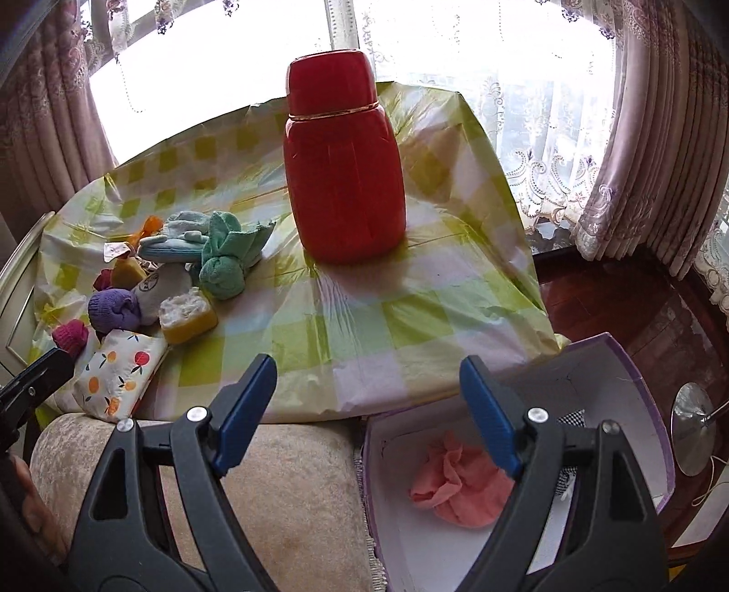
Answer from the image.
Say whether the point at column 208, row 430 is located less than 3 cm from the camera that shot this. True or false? false
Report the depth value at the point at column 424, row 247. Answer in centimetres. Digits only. 32.8
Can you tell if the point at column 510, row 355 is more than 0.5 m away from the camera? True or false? false
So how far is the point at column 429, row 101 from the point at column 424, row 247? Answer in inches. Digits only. 9.5
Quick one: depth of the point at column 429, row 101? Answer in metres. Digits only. 0.359
